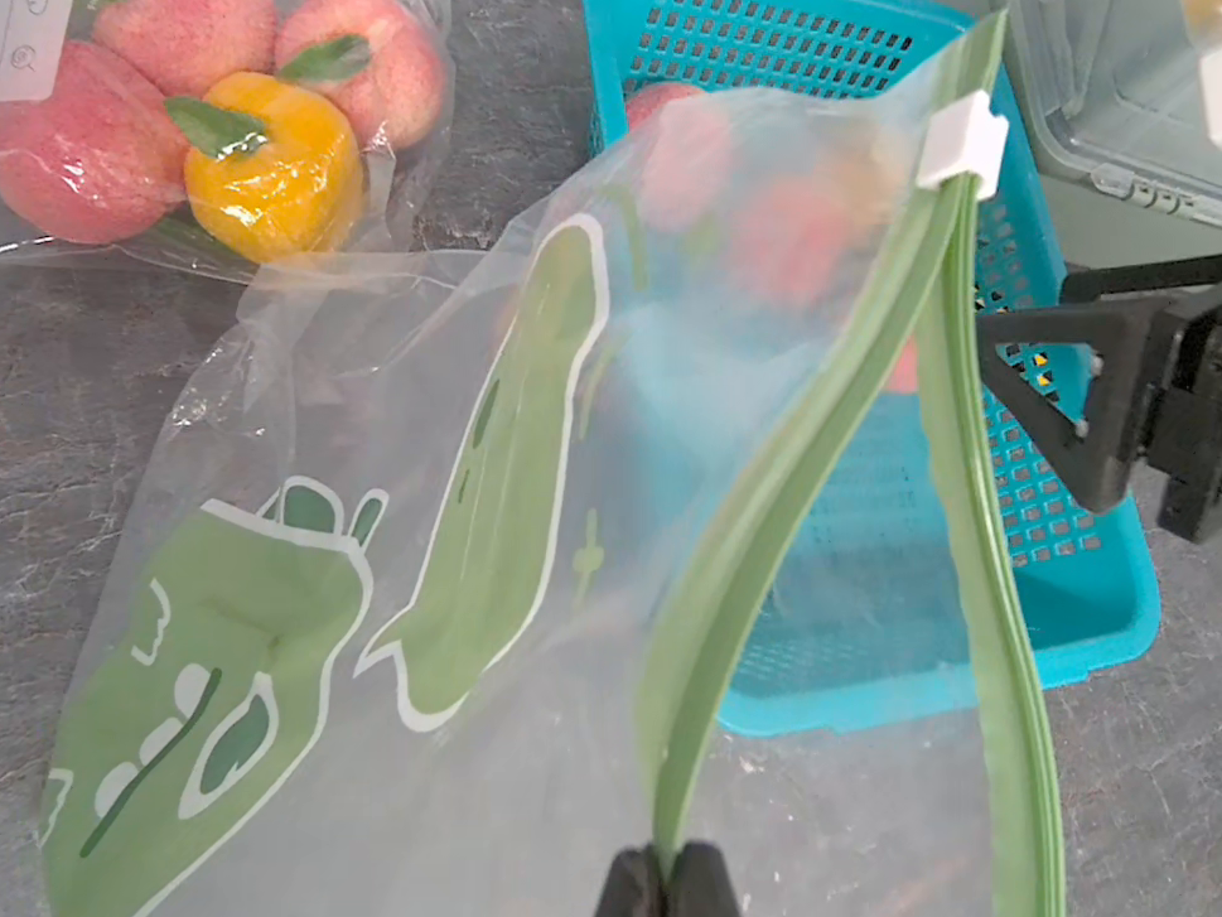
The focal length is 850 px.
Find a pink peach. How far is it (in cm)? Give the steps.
Pixel: (395, 91)
Edges: (334, 104), (410, 13)
Apparent size = sqrt((410 - 334)**2 + (104 - 13)**2) = 119 px
True size ~ 5.6 cm
Distance = focal length * true size / apparent size = 850 * 5.6 / 119 = 40.0 cm
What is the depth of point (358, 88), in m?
0.377
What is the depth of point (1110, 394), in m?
0.268
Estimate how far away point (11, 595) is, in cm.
32.0
